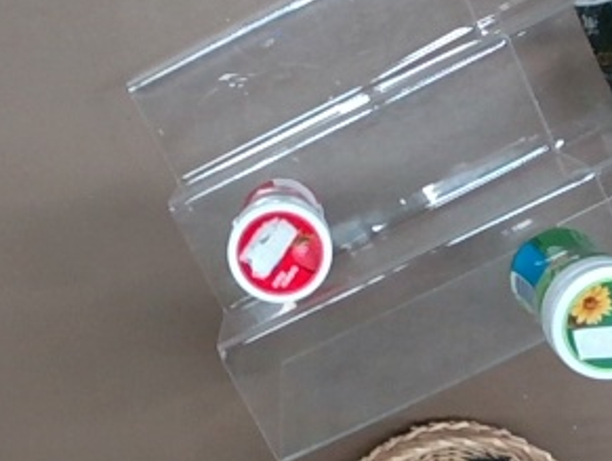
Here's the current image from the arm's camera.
1. Could you estimate how far the point at (430, 316) is from the camera? No need to be exact.
Estimated at 21 inches.
2. Compute the depth of the point at (322, 430) in camera coordinates. No need to be exact.
Estimated at 19 inches.
3. From the point at (322, 430), how far is the point at (47, 93)? No need to be exact.
Straight line: 11 inches.
4. What's the depth to the point at (129, 36)? No need to be exact.
About 21 inches.
